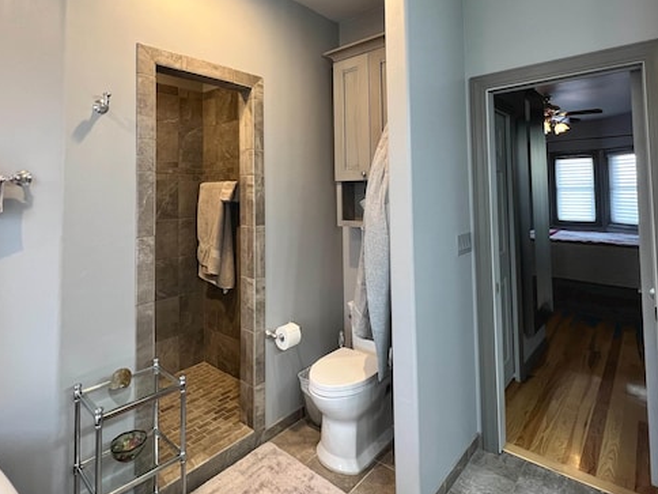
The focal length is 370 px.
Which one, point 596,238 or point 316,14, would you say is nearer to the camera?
point 316,14

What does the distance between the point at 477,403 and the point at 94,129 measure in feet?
8.07

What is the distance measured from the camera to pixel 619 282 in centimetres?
509

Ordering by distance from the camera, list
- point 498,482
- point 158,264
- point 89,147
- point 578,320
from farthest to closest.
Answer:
point 578,320 > point 158,264 > point 498,482 > point 89,147

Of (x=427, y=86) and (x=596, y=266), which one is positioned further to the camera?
(x=596, y=266)

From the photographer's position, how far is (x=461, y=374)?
2076 mm

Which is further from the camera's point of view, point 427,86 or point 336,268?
point 336,268

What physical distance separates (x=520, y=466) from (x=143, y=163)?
2526 millimetres

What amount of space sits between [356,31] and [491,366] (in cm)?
239

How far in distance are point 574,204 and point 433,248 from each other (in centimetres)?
555

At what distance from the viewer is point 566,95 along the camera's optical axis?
4.31 metres

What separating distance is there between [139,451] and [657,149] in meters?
2.63

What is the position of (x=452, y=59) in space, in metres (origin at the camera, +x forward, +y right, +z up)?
(1.99, 0.66, 1.02)

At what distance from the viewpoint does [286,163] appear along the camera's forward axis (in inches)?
92.1

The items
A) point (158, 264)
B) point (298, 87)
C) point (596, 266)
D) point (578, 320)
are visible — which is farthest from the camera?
point (596, 266)

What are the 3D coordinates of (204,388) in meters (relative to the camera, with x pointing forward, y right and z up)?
(2.92, -0.98, -1.10)

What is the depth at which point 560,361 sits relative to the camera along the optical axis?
133 inches

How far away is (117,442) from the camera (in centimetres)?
162

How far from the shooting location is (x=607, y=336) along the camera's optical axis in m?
3.90

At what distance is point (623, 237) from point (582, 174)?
1118 millimetres

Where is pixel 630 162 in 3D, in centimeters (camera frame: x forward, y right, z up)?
(552, 439, 125)

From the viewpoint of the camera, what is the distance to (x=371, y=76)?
7.55 feet

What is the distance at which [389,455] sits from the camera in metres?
2.21
